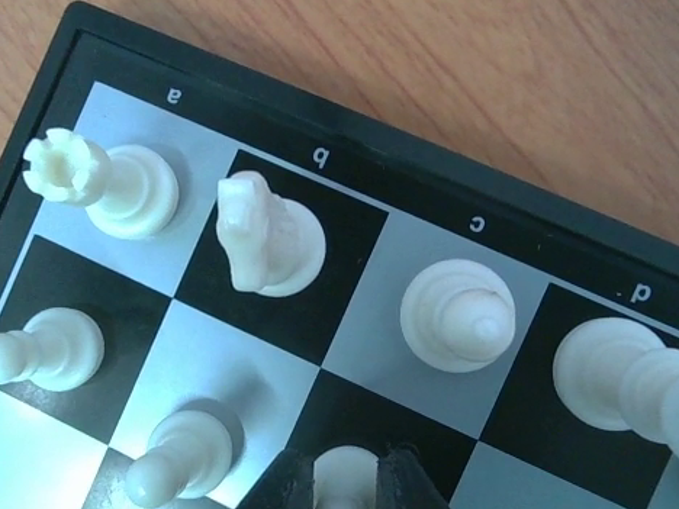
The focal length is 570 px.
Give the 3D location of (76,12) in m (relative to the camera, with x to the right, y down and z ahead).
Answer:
(-0.053, -0.049, 0.116)

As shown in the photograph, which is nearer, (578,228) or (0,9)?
(578,228)

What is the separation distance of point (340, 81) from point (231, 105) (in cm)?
2.7

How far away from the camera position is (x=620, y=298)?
0.329 ft

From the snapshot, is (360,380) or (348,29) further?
(348,29)

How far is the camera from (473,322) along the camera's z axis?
0.232 ft

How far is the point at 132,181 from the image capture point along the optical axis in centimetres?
10.0

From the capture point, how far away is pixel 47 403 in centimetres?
11.0

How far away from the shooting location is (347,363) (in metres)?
0.105

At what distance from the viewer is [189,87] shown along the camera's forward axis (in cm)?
11.2

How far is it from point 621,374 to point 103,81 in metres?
0.107

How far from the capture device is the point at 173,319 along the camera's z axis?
0.109 m

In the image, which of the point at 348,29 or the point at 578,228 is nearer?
the point at 578,228

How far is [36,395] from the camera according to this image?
111 millimetres

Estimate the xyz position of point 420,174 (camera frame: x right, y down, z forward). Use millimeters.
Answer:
(15, -15, 106)

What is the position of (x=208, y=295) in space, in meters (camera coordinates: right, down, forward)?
(-0.025, 0.008, 0.109)

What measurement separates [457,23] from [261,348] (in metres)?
0.081

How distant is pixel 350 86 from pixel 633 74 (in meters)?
0.060

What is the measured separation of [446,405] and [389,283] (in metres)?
0.024

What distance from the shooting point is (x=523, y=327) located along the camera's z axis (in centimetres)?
10.2
